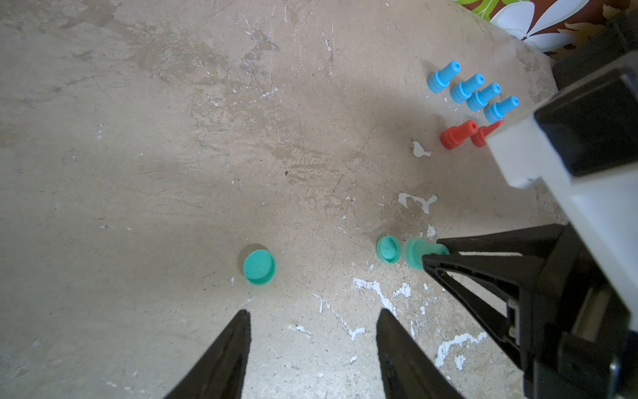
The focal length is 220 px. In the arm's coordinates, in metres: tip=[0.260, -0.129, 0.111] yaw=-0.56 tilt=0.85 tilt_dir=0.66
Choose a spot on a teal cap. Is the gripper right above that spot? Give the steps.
Teal cap: at (260, 263)
Going straight down, the gripper lands at: (272, 299)
Error right in the picture ≈ -0.013 m
Error up in the picture ≈ 0.026 m
Picture right, in the arm's axes = (cos(yaw), sin(yaw)) = (cos(-0.56), sin(-0.56)) = (0.847, -0.531)
Picture up, in the arm's axes = (-sin(yaw), cos(yaw)) = (0.531, 0.847)
Move = error right × picture right + error up × picture up = -0.013 × (0.847, -0.531) + 0.026 × (0.531, 0.847) = (0.003, 0.029) m
Goal = tip + move = (0.260, -0.129) + (0.003, 0.029) = (0.263, -0.100) m
Distance to move = √(0.003² + 0.029²) = 0.029 m
Lined up (within 0.02 m)? 0.029 ≥ 0.02, so no
